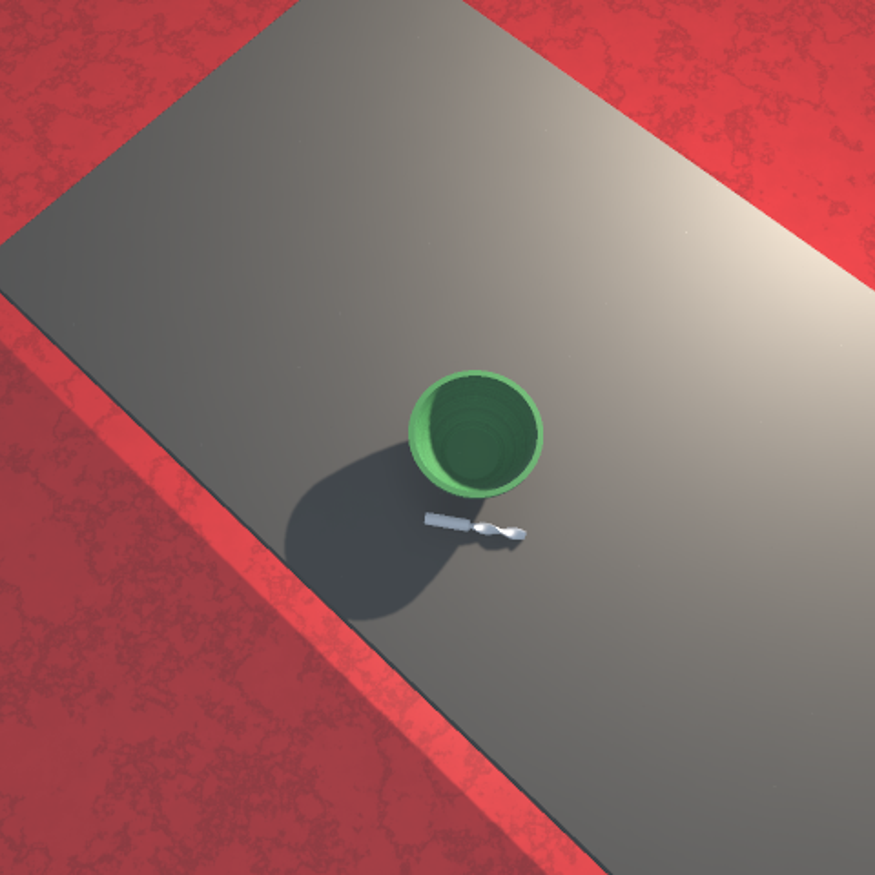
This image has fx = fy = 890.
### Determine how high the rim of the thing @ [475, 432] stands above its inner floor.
5.0 cm

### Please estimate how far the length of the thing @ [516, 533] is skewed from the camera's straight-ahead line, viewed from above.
82 deg

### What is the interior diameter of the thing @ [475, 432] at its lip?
9.1 cm

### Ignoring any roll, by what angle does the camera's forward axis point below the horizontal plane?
71 deg

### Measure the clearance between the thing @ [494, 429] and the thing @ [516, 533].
2.1 cm

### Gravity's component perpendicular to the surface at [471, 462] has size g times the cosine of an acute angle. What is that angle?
0 deg

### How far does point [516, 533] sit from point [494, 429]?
8.5 cm

